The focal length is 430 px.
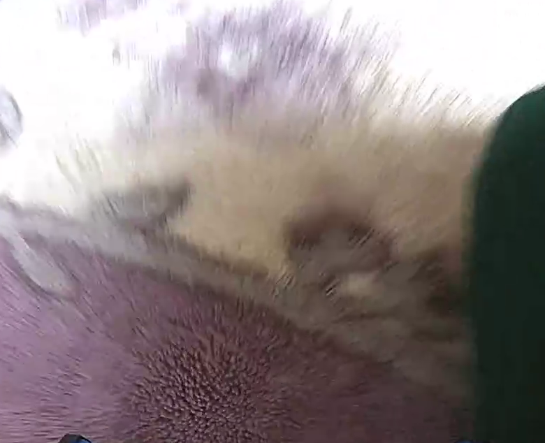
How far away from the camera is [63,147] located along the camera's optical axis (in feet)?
0.71

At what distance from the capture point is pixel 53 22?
272 mm

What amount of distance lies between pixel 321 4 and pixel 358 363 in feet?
0.74

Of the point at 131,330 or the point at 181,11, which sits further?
the point at 181,11

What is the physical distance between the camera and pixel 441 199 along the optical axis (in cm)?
19.3

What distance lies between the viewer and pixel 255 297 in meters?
0.17

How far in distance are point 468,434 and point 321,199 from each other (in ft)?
0.40

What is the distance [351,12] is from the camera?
255mm

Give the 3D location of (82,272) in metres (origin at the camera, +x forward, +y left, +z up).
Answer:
(0.183, 0.089, -0.021)

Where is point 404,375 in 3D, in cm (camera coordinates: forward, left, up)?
(15.9, -5.4, -6.1)

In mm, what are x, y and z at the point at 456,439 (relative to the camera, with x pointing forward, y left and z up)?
(145, -77, -86)

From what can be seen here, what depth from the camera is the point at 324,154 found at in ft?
0.67

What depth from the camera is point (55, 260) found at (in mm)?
187

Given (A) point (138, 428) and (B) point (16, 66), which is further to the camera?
(B) point (16, 66)

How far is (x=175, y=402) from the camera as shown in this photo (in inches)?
6.19

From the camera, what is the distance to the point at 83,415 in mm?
155

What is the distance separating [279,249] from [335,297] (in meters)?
0.03

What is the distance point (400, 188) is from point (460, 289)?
2.16 inches

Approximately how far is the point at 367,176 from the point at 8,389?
198 mm

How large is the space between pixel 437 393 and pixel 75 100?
0.811ft

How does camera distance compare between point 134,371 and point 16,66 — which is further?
point 16,66
